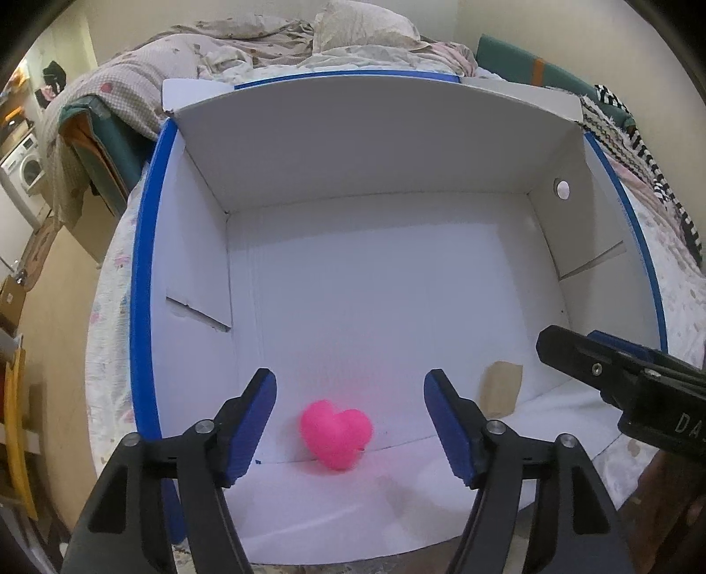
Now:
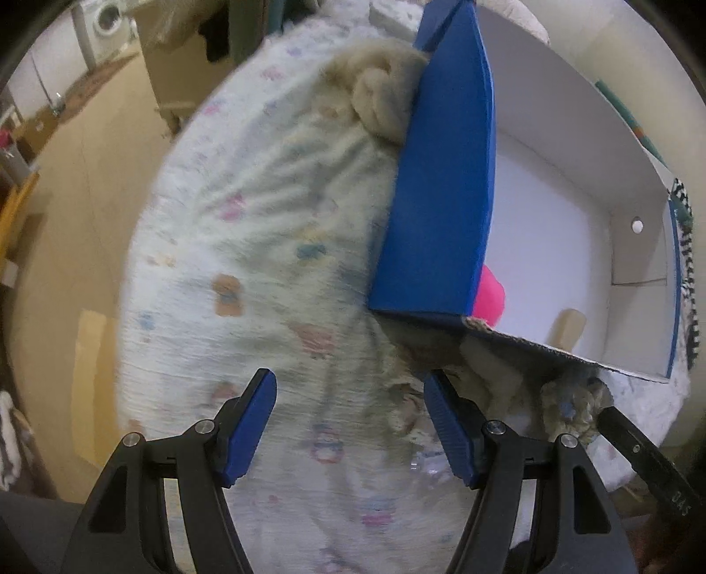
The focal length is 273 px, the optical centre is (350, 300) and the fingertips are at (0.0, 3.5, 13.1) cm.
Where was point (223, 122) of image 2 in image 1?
[105, 327]
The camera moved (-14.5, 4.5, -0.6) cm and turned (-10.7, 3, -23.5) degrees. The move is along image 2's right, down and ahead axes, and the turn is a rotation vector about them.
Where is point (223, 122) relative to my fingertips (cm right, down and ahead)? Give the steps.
Same point in image 1: (105, 327)
Lens distortion: too large to triangulate
Depth ≈ 18.7 cm
Right of the camera ≈ -11.3 cm
Down from the camera ≈ -16.0 cm
Offset = (right, down, depth) - fingertips = (-11.3, -16.0, 18.7) - (0.0, 3.5, 13.1) = (-11.3, -19.5, 5.6) cm
Between the fingers? no
